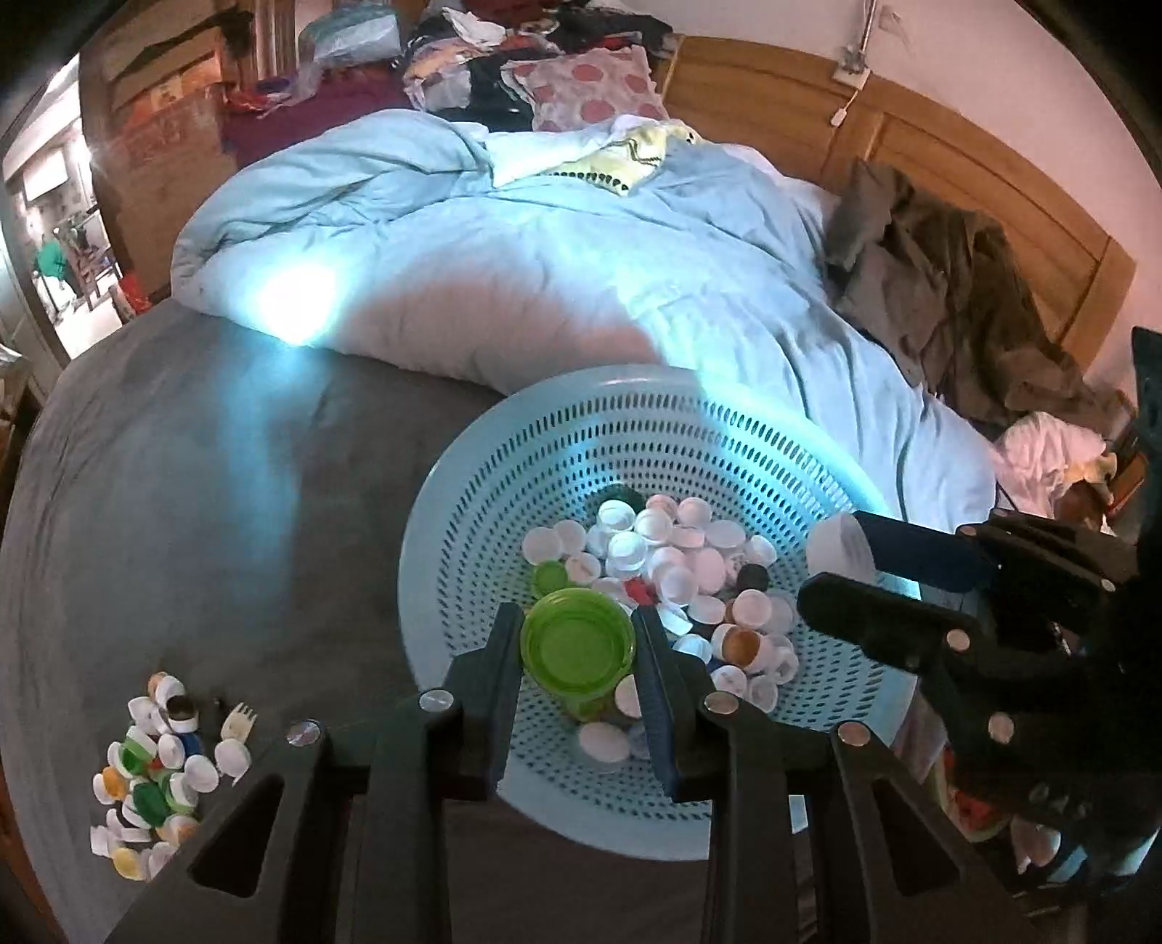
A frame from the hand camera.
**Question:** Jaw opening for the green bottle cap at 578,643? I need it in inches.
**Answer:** roughly 1.1 inches

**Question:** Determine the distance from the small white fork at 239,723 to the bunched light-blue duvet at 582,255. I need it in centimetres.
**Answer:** 62.8 centimetres

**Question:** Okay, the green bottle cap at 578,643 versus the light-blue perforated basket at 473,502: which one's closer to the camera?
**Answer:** The green bottle cap is in front.

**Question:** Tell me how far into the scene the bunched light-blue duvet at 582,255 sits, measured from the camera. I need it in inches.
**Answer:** About 20.5 inches.

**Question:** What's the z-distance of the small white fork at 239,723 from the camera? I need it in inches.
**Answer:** 9.6 inches from the camera.

